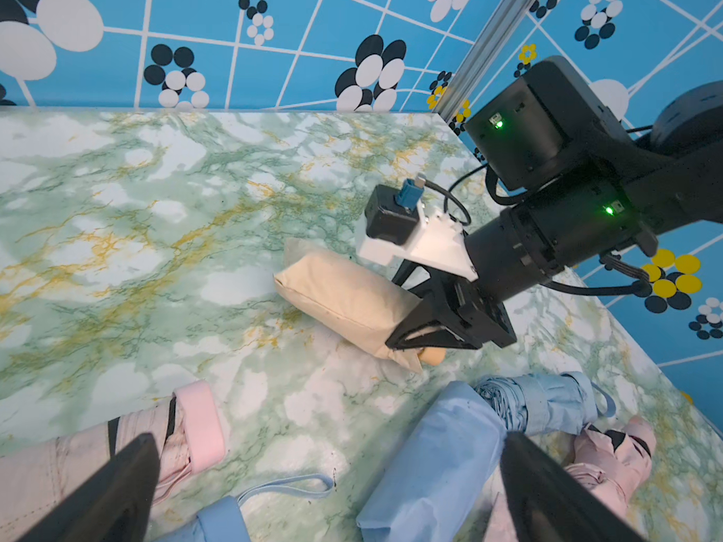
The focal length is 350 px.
> Operator check: the smooth pale blue fabric sleeve near (416, 511) left or right of TCP?
right
> image from the wrist: is it up or down to get on the smooth pale blue fabric sleeve near (416, 511)
down
> Tell me how far into the scene the smooth pale blue fabric sleeve near (416, 511) sits, measured from the camera.
about 9.7 inches
